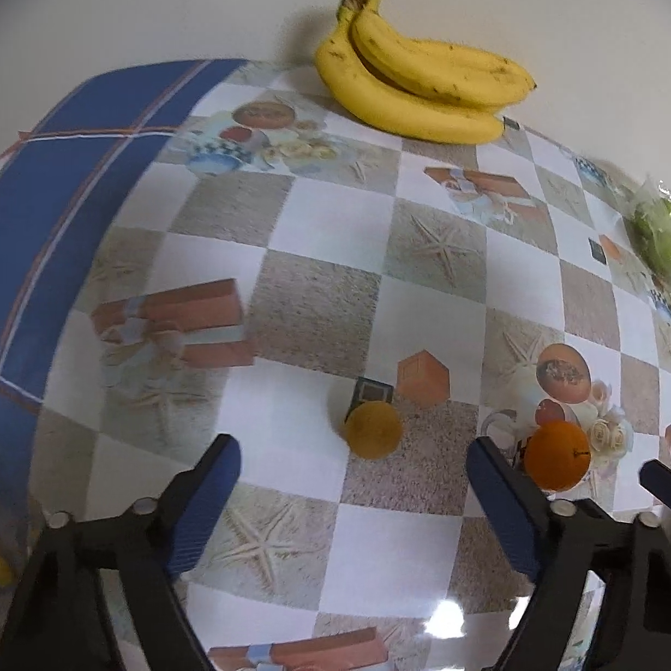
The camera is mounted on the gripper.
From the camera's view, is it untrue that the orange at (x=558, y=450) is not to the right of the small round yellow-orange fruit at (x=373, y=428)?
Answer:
yes
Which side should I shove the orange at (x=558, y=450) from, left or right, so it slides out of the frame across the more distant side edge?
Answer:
right
